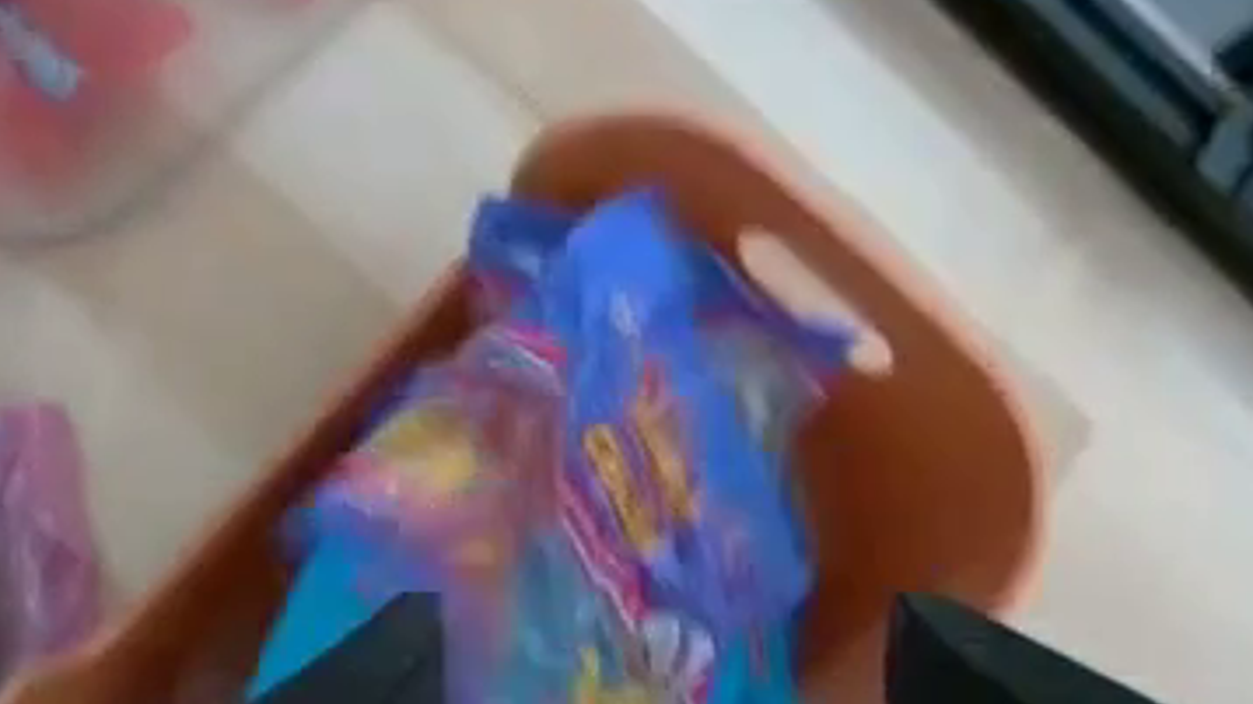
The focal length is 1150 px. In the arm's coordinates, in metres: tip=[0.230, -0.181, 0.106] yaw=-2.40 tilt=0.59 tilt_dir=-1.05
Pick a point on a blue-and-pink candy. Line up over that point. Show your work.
Blue-and-pink candy: pixel (596, 569)
Where the gripper would land: (608, 673)
Error right in the picture ~ -0.001 m
Error up in the picture ~ 0.015 m
Picture right, in the arm's axes = (cos(yaw), sin(yaw)) = (cos(-2.40), sin(-2.40)) = (-0.737, -0.675)
Picture up, in the arm's axes = (-sin(yaw), cos(yaw)) = (0.675, -0.737)
Move = error right * picture right + error up * picture up = -0.001 * (-0.737, -0.675) + 0.015 * (0.675, -0.737) = (0.011, -0.010) m
Goal = tip + move = (0.230, -0.181) + (0.011, -0.010) = (0.241, -0.191) m
Length of the move = sqrt(0.011**2 + (-0.010)**2) = 0.015 m
Lined up already (within 0.02 m)? 0.015 < 0.02, so yes
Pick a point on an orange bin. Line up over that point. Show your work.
Orange bin: pixel (946, 362)
Where the gripper would land: (608, 673)
Error right in the picture ~ 0.058 m
Error up in the picture ~ 0.051 m
Picture right, in the arm's axes = (cos(yaw), sin(yaw)) = (cos(-2.40), sin(-2.40)) = (-0.737, -0.675)
Picture up, in the arm's axes = (-sin(yaw), cos(yaw)) = (0.675, -0.737)
Move = error right * picture right + error up * picture up = 0.058 * (-0.737, -0.675) + 0.051 * (0.675, -0.737) = (-0.008, -0.077) m
Goal = tip + move = (0.230, -0.181) + (-0.008, -0.077) = (0.222, -0.258) m
Length of the move = sqrt((-0.008)**2 + (-0.077)**2) = 0.077 m
Lined up already (within 0.02 m)? 0.077 >= 0.02, so no
